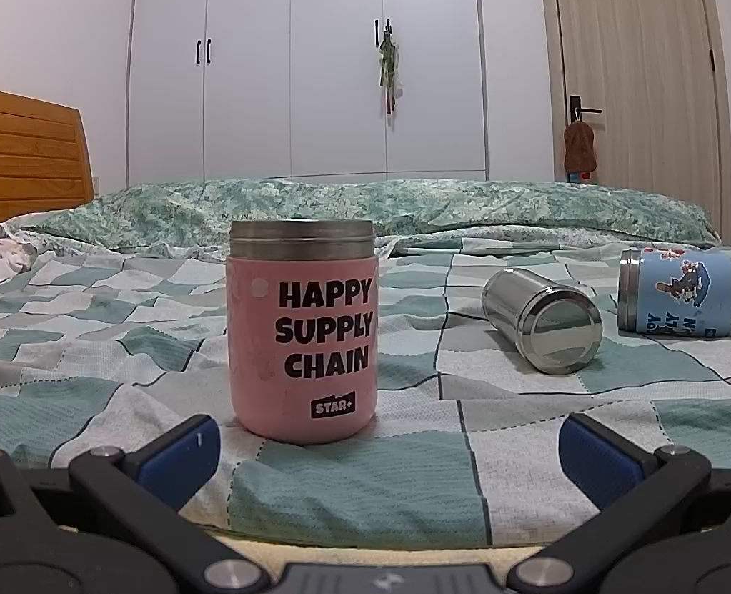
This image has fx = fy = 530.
Looking at this photo, what's the depth of the surface at <667, 97>? Give it in metres. A rough figure will do. Reply in plain English. -> Approximately 2.1 metres.
Determine whether the surface at <499, 289> is positioned farther from the camera than the surface at <279, 10>. -> nope
From the camera, how far is the surface at <489, 114>? Give it in metres. A rough figure will do. Reply in plain English. -> Close to 2.2 metres.
Looking at this photo, is the surface at <624, 91> farther from the camera than the surface at <270, 309>? -> yep
how far between the surface at <279, 10> and the surface at <624, 91>
Give it in metres. A rough figure will do. Reply in plain English. -> Straight line: 1.6 metres.
Estimate how far from the lens the surface at <1, 229> is. Give it in metres. A rough figure will do. Reply in plain English. -> It's about 1.1 metres away.
Can you measure the surface at <499, 289> to the surface at <667, 97>? Give it in metres. A rough figure will do. Reply in plain English. -> I'd say 2.3 metres.
